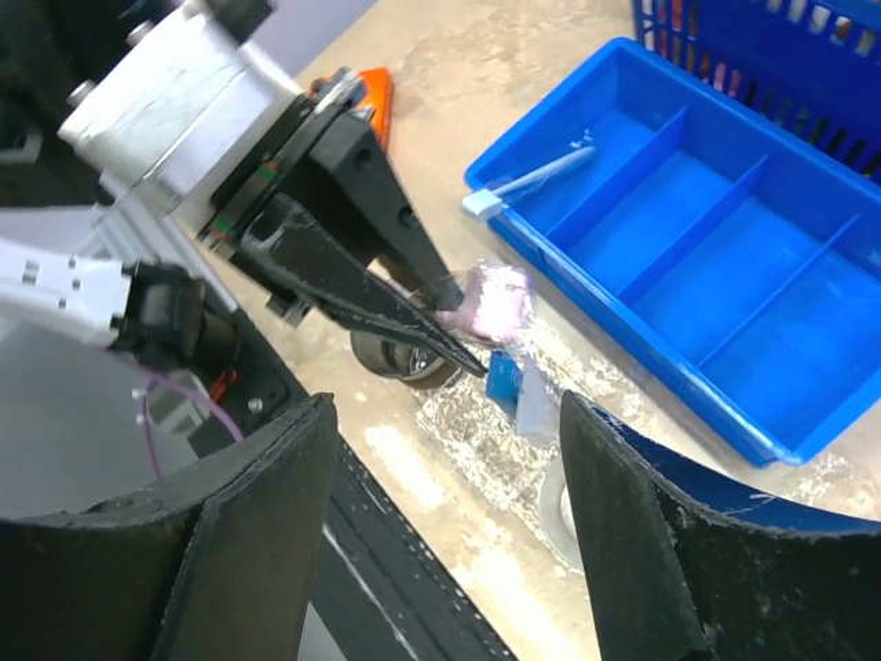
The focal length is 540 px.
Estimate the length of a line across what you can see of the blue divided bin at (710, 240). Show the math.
Actual span ≈ 20.5 cm
Edge pixels: (620, 342), (802, 141)
Apparent span = √((802 - 620)² + (342 - 141)²) = 271 px
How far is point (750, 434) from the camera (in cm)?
36.2
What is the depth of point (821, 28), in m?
0.35
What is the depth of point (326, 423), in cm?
13.6
